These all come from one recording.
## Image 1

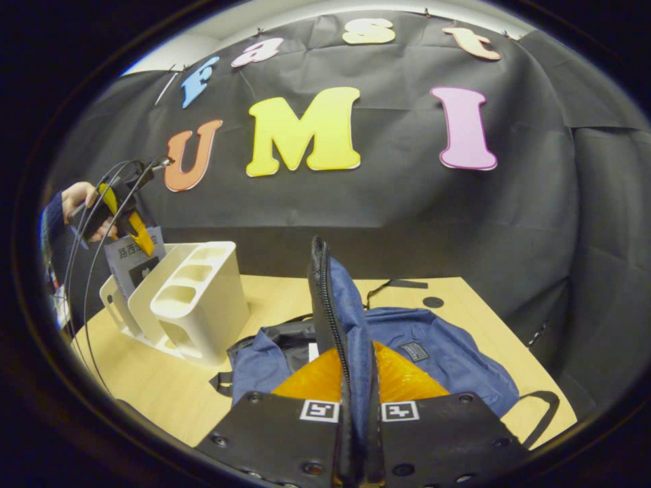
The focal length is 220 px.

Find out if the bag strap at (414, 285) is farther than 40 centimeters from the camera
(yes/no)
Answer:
yes
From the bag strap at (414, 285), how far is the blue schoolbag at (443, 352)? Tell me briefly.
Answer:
Close to 33.6 centimeters.
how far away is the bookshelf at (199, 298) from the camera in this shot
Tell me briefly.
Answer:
28.1 centimeters.
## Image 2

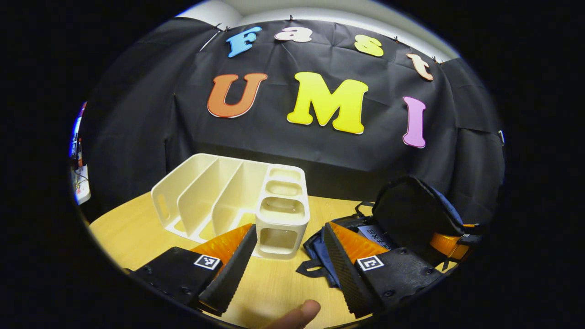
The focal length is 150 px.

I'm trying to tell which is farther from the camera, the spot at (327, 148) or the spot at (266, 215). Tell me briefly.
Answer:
Probably the spot at (327, 148).
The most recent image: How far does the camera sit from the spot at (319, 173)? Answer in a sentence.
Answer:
I'd estimate 61.7 centimeters.
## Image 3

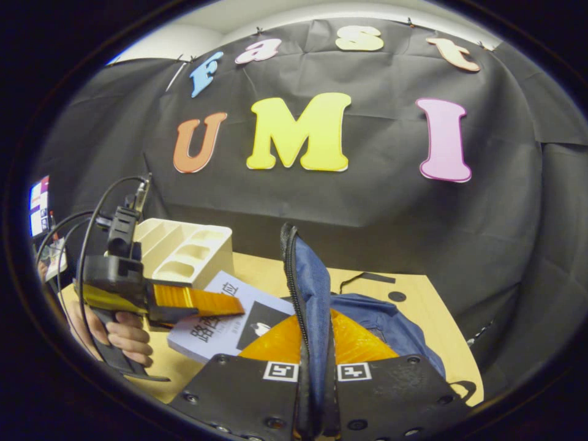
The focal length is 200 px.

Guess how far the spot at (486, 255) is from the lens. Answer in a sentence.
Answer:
That's 42.3 centimeters.
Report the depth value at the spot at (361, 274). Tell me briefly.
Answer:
Approximately 60.5 centimeters.
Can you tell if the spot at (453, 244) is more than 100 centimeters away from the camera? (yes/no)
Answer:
no
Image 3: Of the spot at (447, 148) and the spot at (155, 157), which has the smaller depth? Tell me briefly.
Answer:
The spot at (447, 148).
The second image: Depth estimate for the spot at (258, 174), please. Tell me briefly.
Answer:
Depth: 41.1 centimeters.
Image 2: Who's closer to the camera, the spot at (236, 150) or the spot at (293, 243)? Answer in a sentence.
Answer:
The closer one is the spot at (293, 243).
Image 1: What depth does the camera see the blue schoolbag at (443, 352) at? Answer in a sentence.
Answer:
It's about 26.7 centimeters away.
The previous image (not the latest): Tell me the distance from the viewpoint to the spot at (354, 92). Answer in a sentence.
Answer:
Its depth is about 52.1 centimeters.
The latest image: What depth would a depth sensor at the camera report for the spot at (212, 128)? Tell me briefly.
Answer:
71.5 centimeters, roughly.
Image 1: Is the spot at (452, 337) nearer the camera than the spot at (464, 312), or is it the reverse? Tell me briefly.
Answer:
The spot at (452, 337).
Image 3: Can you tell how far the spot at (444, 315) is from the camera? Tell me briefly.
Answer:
Depth: 35.9 centimeters.
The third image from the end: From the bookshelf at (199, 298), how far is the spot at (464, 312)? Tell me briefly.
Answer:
~54.7 centimeters
